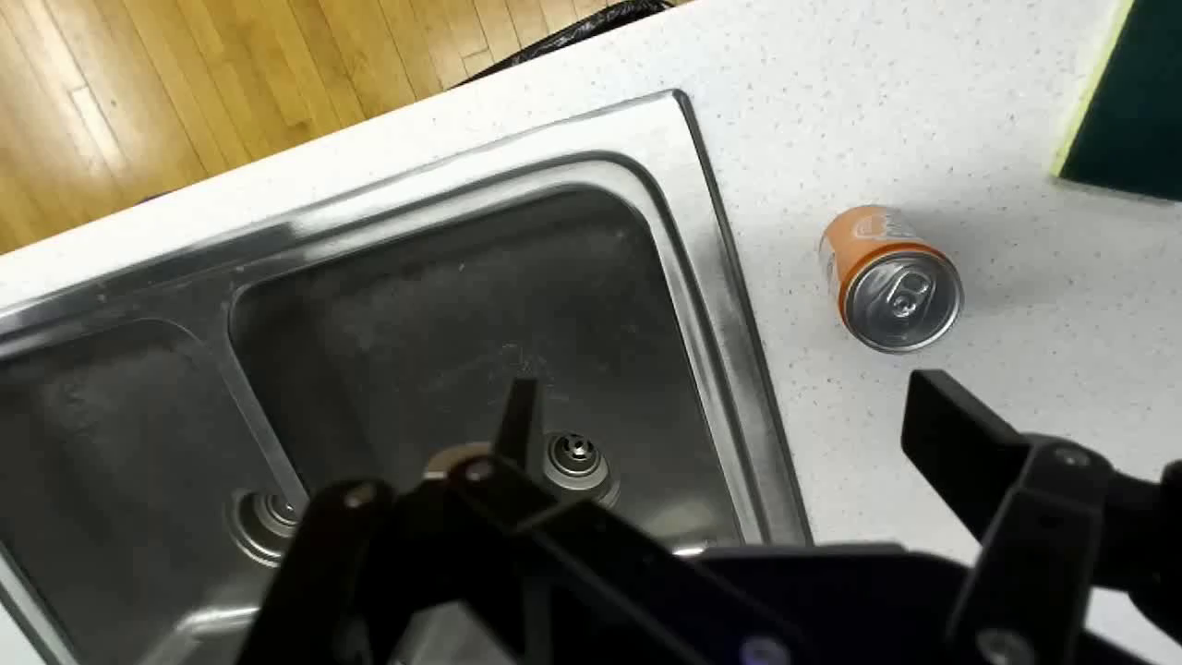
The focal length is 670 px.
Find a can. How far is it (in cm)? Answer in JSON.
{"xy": [897, 289], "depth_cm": 32.8}
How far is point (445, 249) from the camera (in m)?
0.612
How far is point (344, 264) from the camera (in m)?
0.622
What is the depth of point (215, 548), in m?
0.831
